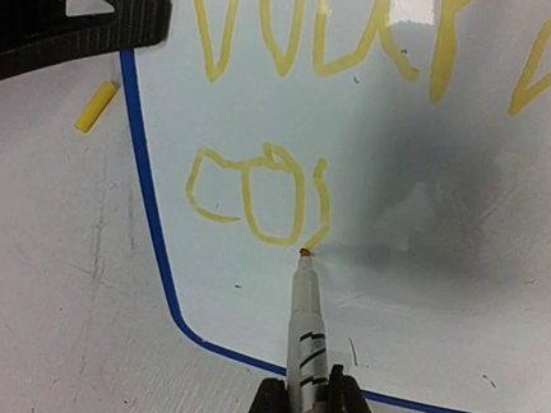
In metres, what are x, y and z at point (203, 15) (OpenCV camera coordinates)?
(-0.021, -0.053, 0.115)

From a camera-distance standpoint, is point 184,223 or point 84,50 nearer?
point 84,50

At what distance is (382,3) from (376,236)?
0.070 metres

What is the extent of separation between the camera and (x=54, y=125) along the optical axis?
0.322m

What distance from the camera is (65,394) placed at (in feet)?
0.788

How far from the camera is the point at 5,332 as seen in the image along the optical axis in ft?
0.869

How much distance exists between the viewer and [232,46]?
0.118 metres

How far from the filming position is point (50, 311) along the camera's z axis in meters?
0.263

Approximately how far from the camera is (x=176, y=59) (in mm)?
127

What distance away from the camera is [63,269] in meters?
0.272

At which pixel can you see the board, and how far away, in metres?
[492, 291], 0.129 metres

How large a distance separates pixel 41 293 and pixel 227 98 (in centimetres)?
22.4

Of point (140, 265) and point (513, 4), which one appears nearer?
point (513, 4)

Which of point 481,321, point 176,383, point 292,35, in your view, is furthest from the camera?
point 176,383

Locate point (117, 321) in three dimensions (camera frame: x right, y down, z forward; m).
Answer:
(-0.096, 0.071, 0.250)

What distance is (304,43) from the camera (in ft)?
0.360

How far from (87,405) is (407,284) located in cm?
20.9

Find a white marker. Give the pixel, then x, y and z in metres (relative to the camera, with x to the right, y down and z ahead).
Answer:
(305, 333), at (0.007, 0.032, 0.107)

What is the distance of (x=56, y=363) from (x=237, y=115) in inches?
8.60
